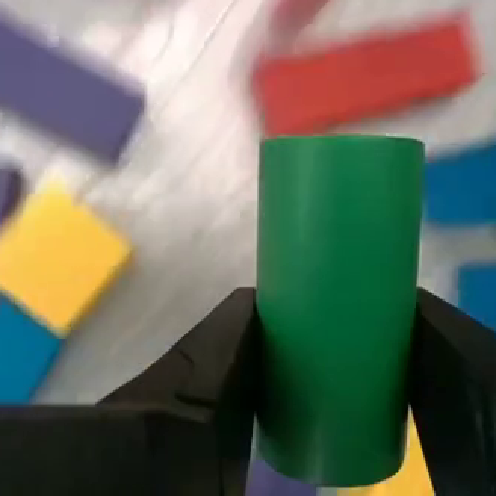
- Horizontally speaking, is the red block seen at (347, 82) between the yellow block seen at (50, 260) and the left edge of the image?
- No
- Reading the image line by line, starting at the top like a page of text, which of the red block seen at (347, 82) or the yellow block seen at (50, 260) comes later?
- The yellow block
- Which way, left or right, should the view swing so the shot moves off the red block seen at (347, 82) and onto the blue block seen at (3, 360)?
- Left
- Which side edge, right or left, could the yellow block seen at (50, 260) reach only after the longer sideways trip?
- Right
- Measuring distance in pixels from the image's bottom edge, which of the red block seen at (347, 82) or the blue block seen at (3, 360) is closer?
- The blue block
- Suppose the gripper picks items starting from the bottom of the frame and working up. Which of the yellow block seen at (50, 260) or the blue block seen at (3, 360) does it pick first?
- The blue block
